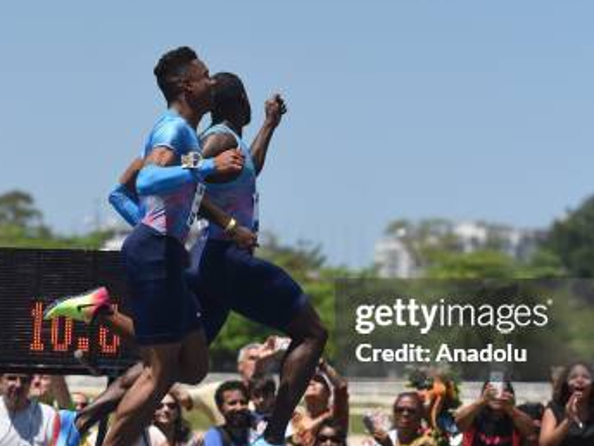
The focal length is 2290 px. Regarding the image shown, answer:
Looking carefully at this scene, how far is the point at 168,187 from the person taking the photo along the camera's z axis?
11292 mm

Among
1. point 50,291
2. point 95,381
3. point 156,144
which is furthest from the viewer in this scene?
point 95,381

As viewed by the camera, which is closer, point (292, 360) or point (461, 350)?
point (292, 360)

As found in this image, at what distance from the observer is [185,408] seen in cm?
1721

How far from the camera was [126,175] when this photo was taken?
12.3m

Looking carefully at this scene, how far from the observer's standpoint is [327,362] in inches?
629

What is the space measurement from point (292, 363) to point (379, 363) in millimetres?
4919

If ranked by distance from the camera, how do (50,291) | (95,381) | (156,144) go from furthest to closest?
(95,381), (50,291), (156,144)

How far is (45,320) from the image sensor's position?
46.8 ft

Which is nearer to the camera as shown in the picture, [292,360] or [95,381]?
[292,360]

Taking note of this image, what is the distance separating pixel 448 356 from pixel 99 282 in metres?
3.00

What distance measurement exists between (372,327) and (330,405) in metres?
0.94

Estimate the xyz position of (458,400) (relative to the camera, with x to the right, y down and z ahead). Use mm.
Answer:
(1105, 1212, 15692)

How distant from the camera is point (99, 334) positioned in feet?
46.9

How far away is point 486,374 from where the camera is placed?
1574 cm

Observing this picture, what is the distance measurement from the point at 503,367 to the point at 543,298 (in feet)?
2.88

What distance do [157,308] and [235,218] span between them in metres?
1.05

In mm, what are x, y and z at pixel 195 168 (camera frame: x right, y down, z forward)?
(-502, -270, 11358)

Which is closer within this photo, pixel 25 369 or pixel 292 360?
pixel 292 360

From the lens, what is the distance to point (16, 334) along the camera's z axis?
1432 centimetres

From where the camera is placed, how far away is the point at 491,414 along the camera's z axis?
1492 cm

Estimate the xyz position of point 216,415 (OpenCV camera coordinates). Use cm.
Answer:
(-67, 162, 1918)

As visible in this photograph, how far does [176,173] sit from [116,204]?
1281mm
